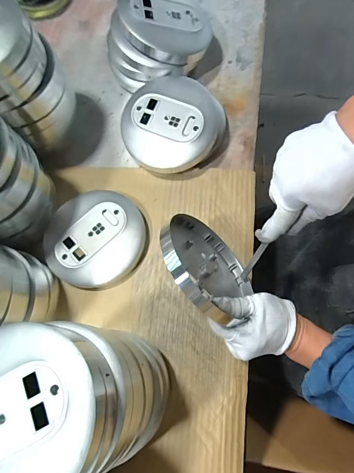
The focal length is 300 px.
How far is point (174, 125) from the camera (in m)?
0.41
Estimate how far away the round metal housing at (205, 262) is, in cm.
34.5
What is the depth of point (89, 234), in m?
0.40
